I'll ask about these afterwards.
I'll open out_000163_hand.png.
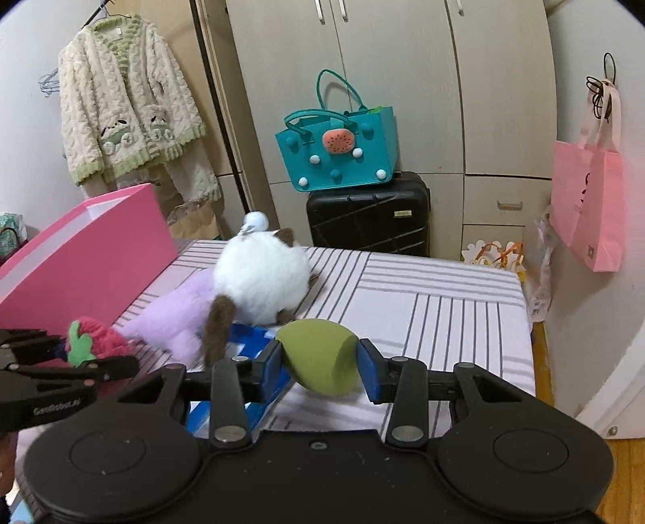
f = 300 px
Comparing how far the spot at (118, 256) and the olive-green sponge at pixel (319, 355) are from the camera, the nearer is the olive-green sponge at pixel (319, 355).
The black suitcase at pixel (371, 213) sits 808 mm from the camera.
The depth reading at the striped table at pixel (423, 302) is 238 mm.
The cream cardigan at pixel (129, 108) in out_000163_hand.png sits 773 mm from the camera.
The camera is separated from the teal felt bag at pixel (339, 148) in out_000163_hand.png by 731 mm.
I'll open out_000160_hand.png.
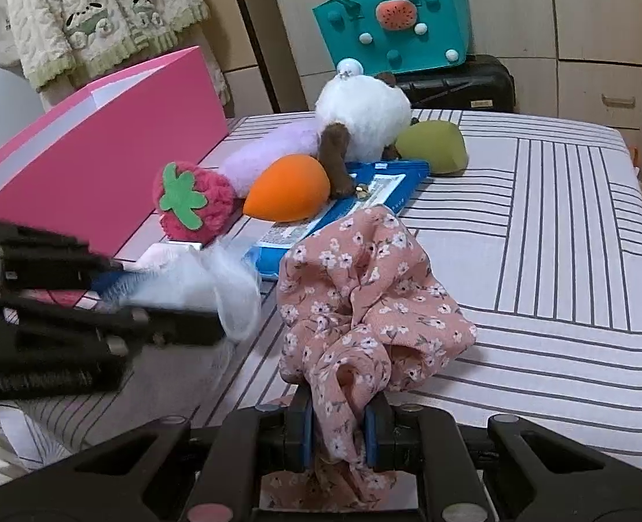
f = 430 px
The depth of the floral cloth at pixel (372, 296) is 137 mm.
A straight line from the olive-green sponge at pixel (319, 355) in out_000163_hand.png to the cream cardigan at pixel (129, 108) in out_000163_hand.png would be 1114 mm long.
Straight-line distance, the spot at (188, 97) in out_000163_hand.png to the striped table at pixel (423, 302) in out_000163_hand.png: 1161 mm.
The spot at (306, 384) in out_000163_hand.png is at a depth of 147 mm.
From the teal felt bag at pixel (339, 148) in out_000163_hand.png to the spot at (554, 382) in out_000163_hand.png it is 1007 mm.
